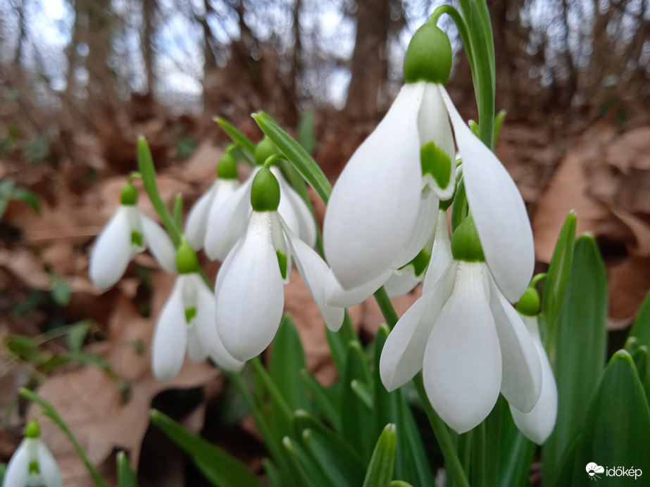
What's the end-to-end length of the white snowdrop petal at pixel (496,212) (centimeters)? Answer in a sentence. Based on the photo, the length of the white snowdrop petal at pixel (496,212) is estimated at 2.3cm.
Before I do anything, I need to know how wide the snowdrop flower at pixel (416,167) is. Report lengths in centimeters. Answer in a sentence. Side to side, the width of the snowdrop flower at pixel (416,167) is about 2.4cm.
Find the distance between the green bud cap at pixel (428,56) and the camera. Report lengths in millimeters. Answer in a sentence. The z-distance from the camera to the green bud cap at pixel (428,56) is 68mm.
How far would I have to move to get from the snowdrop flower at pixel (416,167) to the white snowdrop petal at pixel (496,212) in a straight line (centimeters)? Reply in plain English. Straight-line distance, the snowdrop flower at pixel (416,167) to the white snowdrop petal at pixel (496,212): 0.9cm.
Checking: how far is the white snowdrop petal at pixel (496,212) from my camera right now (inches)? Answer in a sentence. The white snowdrop petal at pixel (496,212) lies at roughly 2.5in from the camera.
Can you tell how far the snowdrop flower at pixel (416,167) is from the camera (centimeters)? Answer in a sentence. The distance between the lens and the snowdrop flower at pixel (416,167) is 6.4cm.
